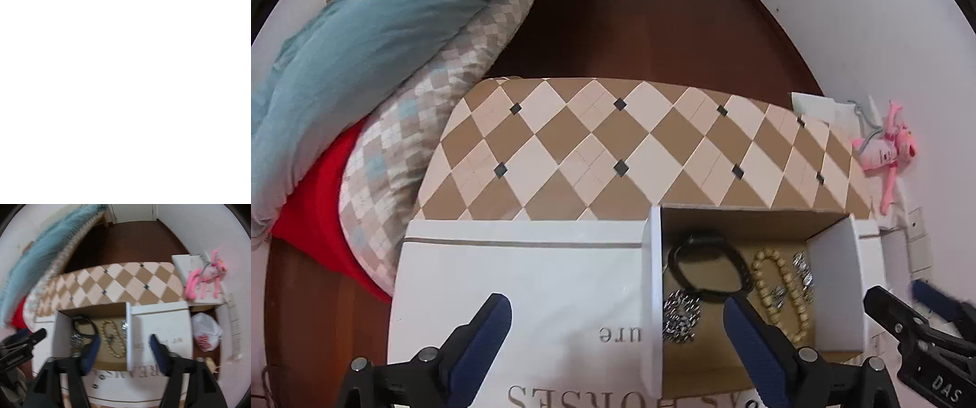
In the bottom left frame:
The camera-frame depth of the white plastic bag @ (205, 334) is 41 centimetres.
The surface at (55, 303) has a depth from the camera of 30 centimetres.
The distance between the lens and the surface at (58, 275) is 46 centimetres.
